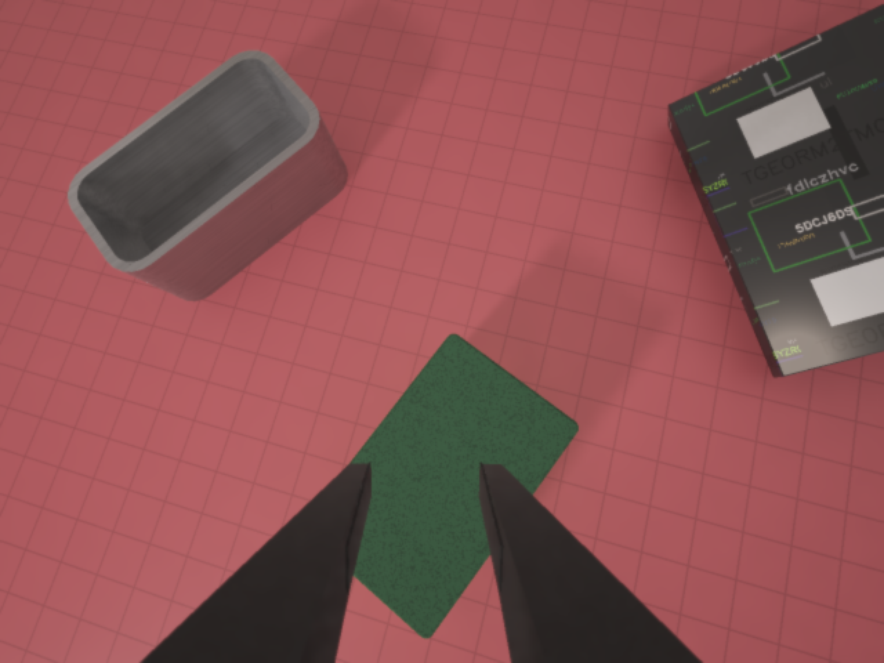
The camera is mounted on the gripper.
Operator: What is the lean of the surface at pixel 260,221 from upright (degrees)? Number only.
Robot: 0
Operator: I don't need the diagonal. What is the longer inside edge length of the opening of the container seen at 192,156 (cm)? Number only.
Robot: 9.7
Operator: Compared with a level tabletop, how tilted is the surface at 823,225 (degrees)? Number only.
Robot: 21
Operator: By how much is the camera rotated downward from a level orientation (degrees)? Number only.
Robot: 77
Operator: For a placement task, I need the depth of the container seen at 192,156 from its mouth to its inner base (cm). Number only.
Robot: 3.9
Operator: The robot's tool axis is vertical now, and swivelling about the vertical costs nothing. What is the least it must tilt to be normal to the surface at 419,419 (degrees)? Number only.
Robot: 0
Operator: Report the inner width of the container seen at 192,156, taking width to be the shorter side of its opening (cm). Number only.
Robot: 4.8
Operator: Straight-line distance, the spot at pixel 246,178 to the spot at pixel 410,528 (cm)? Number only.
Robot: 18.3
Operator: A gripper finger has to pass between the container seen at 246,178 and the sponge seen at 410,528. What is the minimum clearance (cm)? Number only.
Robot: 9.8
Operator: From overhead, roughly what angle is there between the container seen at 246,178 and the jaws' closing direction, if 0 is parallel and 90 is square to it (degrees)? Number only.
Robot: 40
